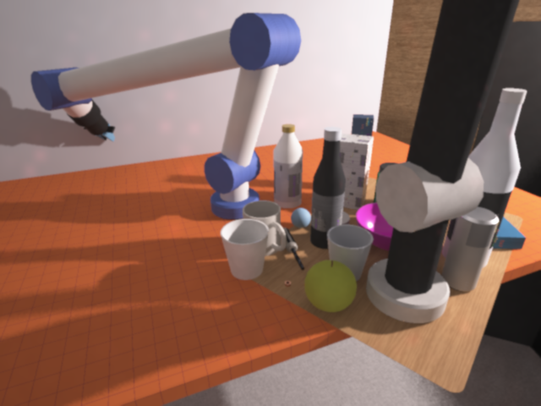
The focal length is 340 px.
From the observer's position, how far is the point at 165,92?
1.053 m

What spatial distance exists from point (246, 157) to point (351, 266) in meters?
0.321

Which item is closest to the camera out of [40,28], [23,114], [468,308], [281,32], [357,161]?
[468,308]

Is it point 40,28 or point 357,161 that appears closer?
point 357,161

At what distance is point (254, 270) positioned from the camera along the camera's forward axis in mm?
582

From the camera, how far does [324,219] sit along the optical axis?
0.638 metres

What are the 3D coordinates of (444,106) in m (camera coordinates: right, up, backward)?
(0.193, 0.107, -0.378)

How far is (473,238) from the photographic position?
0.507 m

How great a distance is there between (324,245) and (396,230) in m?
0.198

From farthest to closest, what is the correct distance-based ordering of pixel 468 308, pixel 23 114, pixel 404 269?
pixel 23 114, pixel 468 308, pixel 404 269

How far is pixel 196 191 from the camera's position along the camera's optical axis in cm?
91.2

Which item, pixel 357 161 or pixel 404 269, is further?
pixel 357 161

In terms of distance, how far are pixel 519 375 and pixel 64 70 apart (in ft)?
6.421

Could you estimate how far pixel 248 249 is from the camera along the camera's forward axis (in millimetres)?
549

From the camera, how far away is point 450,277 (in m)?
0.554

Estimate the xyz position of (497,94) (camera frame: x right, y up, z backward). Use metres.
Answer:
(0.797, 0.381, -1.192)

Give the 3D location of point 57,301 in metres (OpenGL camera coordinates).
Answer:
(-0.345, -0.159, -0.550)

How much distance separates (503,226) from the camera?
2.235ft

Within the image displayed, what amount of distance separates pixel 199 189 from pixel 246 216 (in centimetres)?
33.8

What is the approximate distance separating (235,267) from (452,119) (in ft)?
1.271

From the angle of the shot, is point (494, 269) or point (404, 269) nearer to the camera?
point (404, 269)

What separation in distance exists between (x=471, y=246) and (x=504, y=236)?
19.6 centimetres

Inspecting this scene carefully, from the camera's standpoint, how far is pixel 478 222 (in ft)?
1.628
